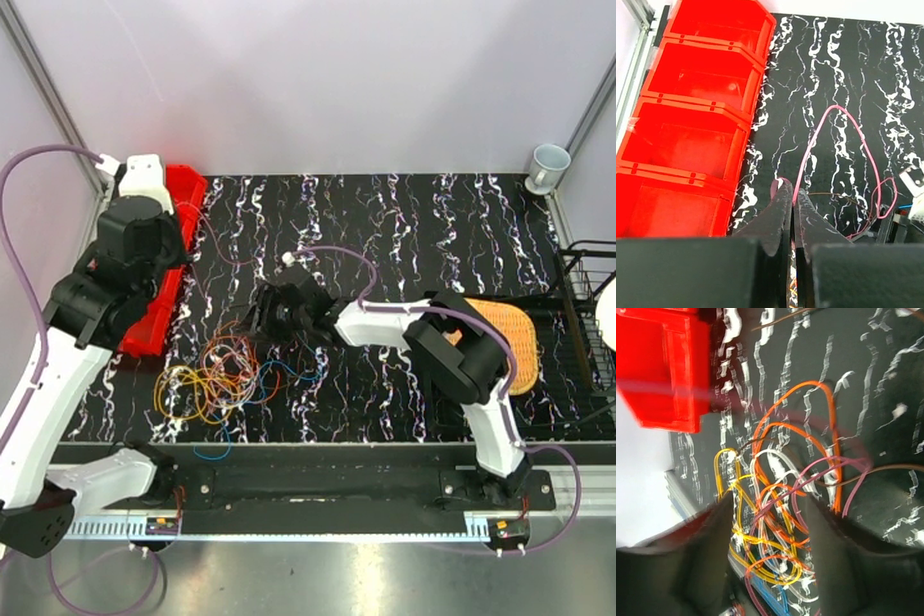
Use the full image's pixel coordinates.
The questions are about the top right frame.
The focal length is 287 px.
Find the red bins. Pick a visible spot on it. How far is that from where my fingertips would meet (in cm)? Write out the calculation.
Where the fingertips would meet: at (795, 194), depth: about 14.9 cm
Red bins: at (688, 125), depth: about 52.3 cm
Forward = object depth - fingertip depth = 52.3 - 14.9 = 37.4 cm
Right of the fingertips: about -20.1 cm
Down from the fingertips: about -7.7 cm
Distance = sqrt(forward^2 + right^2 + down^2) = sqrt(37.4^2 + (-20.1)^2 + (-7.7)^2) = 43.2 cm
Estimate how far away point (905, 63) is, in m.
0.594
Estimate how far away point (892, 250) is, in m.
0.034
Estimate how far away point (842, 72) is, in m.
0.581
